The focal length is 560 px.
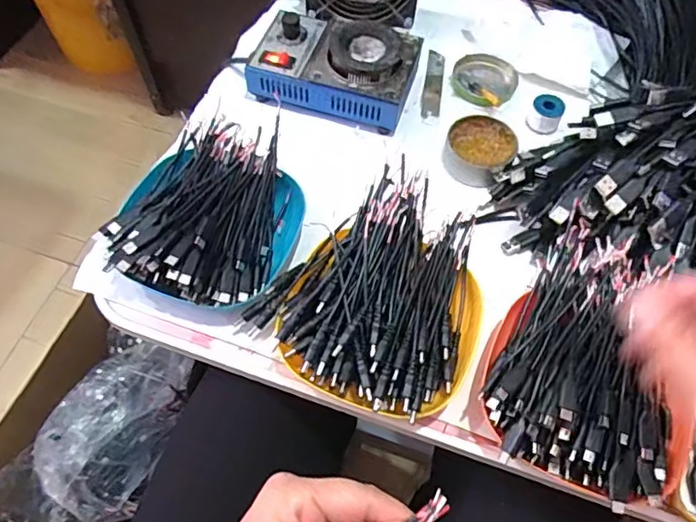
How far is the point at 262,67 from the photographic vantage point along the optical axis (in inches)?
20.59

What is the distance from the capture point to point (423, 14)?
0.626 meters

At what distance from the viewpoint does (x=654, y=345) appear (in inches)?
11.34

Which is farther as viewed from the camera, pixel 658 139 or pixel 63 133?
pixel 63 133

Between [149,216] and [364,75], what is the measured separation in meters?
0.237

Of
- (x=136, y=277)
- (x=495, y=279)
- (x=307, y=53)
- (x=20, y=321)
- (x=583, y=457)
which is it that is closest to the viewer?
(x=583, y=457)

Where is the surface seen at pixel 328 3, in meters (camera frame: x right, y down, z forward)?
(-0.021, -0.276, 0.600)

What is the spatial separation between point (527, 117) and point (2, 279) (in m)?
0.905

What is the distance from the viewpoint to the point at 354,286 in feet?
1.309

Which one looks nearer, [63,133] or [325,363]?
[325,363]

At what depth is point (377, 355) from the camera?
376 mm

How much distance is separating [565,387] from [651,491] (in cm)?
8.6

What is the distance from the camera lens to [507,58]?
0.588m

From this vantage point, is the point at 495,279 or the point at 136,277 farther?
the point at 495,279

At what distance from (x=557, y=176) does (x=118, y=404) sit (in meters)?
0.517

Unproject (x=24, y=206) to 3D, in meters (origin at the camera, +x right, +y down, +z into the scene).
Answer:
(-0.767, -0.128, 1.327)

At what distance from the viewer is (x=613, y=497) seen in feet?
1.128

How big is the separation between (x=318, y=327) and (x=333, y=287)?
0.032 metres

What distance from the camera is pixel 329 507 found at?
0.890ft

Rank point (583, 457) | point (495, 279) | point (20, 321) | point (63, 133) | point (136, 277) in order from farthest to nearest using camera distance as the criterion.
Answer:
point (63, 133), point (20, 321), point (495, 279), point (136, 277), point (583, 457)

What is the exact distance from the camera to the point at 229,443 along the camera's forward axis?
481 mm

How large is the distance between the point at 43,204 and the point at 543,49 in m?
1.202

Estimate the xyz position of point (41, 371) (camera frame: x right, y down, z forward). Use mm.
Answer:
(-381, 137, 696)
